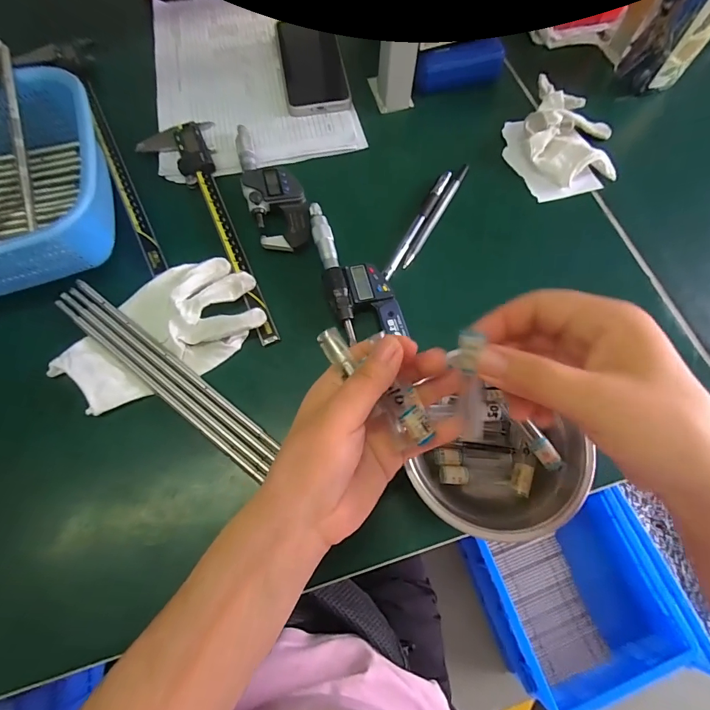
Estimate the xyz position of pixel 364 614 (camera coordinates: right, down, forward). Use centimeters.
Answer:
(0.9, 24.7, 36.9)

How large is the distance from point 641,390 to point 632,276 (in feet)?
0.900

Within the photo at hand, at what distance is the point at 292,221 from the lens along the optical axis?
375mm

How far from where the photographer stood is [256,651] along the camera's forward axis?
20.7cm

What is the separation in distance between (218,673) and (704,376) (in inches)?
16.46

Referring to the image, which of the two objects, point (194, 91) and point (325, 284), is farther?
point (194, 91)

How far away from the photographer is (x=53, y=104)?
0.380m

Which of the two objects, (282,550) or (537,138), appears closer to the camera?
(282,550)

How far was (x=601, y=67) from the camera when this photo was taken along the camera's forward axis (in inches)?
18.64

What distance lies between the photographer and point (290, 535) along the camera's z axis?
0.190 m

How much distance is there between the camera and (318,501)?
18.8 centimetres

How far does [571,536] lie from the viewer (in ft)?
2.919

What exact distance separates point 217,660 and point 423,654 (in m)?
0.325

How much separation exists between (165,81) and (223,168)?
14.4 cm

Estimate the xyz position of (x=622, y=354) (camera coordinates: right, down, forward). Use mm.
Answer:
(115, 0, 167)

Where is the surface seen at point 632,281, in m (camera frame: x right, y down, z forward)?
(0.265, -0.070, 0.371)

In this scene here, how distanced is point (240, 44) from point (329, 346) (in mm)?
463

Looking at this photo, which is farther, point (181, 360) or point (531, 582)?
point (531, 582)

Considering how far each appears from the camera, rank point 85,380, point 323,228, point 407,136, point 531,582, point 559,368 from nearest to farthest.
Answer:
point 559,368 < point 85,380 < point 323,228 < point 407,136 < point 531,582

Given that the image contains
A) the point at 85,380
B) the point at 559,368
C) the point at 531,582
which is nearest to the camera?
the point at 559,368

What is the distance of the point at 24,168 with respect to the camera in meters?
0.343

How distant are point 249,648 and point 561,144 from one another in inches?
19.70

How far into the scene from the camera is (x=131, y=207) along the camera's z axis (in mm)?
385
